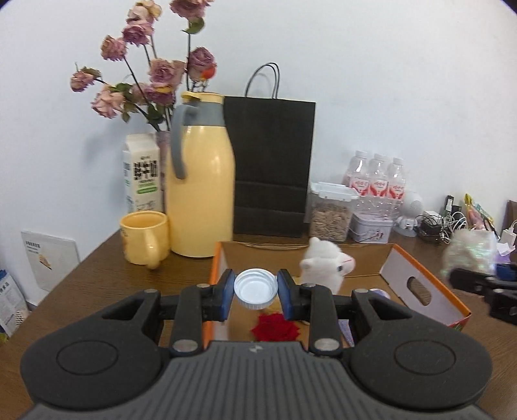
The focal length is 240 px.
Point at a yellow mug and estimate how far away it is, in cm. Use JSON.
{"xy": [144, 231], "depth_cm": 38.4}
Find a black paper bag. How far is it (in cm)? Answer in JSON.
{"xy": [270, 133], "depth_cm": 52.6}
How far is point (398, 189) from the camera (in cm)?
61.5
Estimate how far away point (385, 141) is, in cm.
62.3
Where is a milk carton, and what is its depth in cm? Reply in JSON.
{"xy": [141, 149], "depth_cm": 47.1}
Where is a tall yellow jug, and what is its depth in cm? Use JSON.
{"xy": [200, 172], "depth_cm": 40.7}
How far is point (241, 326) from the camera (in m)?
0.295
